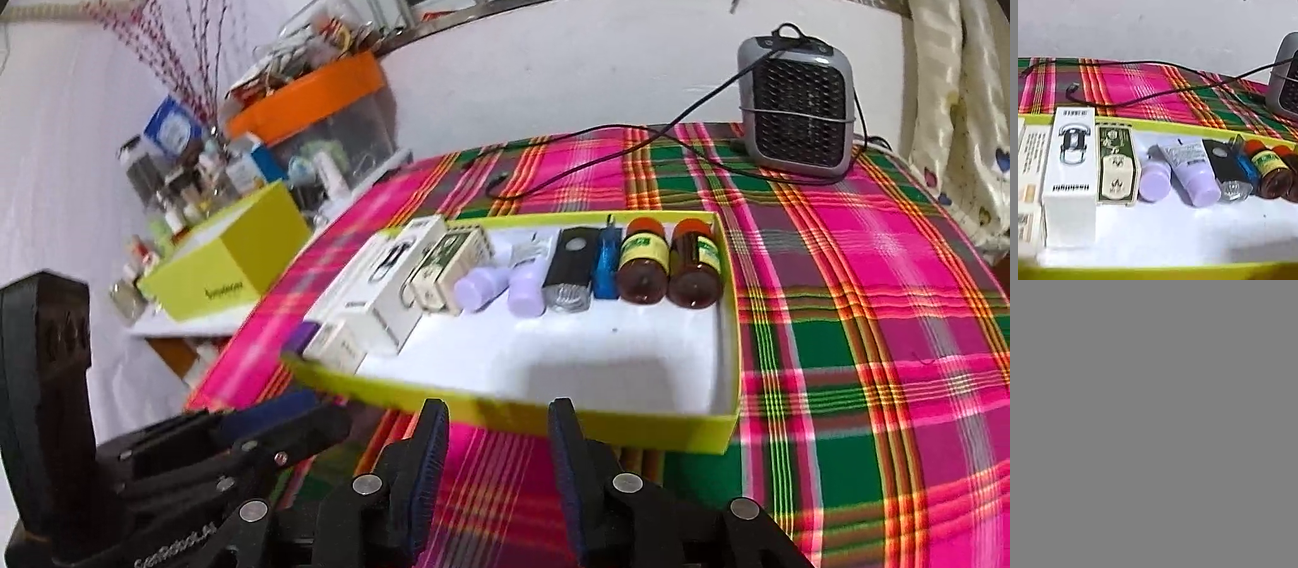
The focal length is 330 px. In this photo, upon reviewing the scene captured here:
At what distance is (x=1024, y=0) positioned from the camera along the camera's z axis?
1.899 ft

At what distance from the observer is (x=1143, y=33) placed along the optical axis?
68.4 cm

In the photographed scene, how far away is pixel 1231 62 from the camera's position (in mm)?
770

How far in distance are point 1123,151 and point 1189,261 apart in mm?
87

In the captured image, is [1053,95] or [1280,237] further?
[1053,95]

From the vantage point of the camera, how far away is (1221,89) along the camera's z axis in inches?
20.55

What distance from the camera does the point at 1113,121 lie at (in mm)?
268

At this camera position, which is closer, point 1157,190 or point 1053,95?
point 1157,190

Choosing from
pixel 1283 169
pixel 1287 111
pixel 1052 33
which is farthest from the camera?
pixel 1052 33

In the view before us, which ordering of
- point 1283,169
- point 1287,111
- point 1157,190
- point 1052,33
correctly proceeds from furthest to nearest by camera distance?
point 1052,33, point 1287,111, point 1283,169, point 1157,190

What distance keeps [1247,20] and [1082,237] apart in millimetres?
693

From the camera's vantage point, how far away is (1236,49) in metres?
0.759

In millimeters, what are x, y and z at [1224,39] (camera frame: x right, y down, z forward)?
(151, -239, 739)

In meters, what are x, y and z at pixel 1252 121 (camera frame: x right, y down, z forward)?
(0.125, -0.028, 0.430)

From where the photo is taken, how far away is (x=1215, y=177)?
24.9cm

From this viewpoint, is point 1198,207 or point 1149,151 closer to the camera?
point 1198,207

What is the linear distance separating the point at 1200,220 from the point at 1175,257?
0.042m

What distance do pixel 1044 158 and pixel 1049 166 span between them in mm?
27

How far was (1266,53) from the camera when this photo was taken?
783mm

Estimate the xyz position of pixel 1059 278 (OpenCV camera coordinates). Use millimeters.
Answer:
(-48, 65, 143)

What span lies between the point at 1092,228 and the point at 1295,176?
7.11 inches

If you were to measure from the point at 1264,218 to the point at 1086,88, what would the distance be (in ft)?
0.898

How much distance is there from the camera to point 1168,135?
288mm
